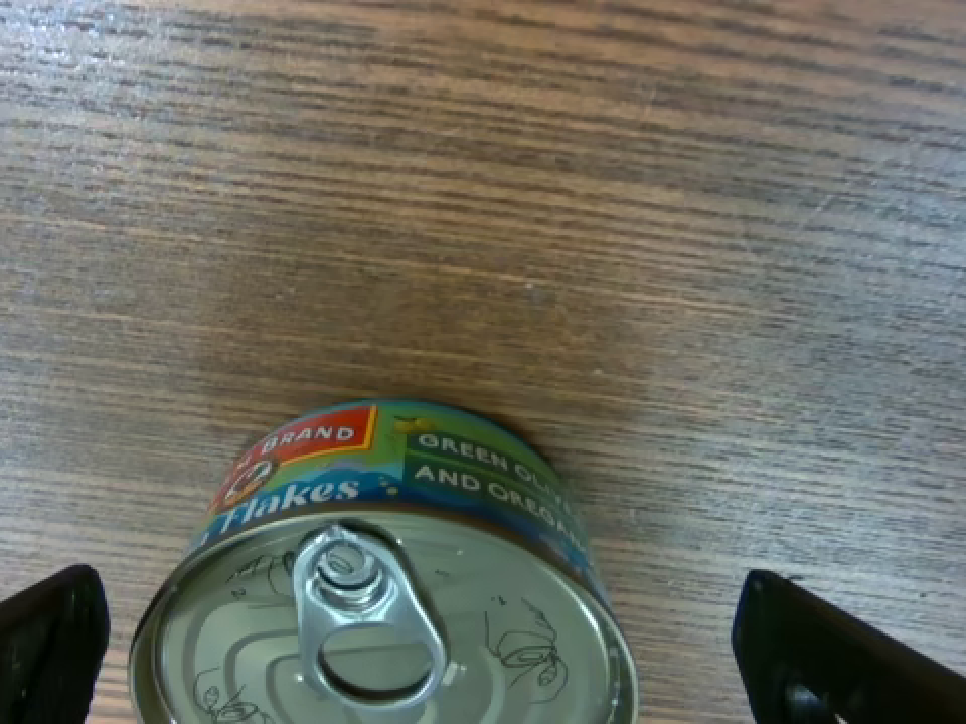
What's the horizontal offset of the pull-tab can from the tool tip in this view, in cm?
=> Left by 0.5cm
